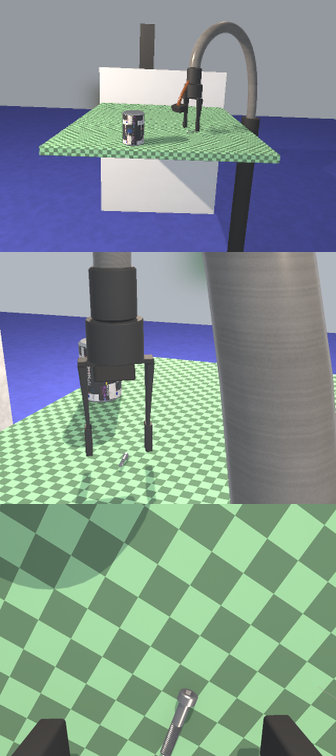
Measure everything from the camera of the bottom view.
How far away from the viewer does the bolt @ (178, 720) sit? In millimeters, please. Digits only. 100
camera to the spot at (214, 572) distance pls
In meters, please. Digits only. 0.092
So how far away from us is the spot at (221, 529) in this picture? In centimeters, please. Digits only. 8.8
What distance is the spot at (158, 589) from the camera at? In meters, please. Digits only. 0.093
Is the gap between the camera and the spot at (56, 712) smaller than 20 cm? Yes
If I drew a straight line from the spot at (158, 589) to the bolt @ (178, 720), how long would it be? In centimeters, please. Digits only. 5.3
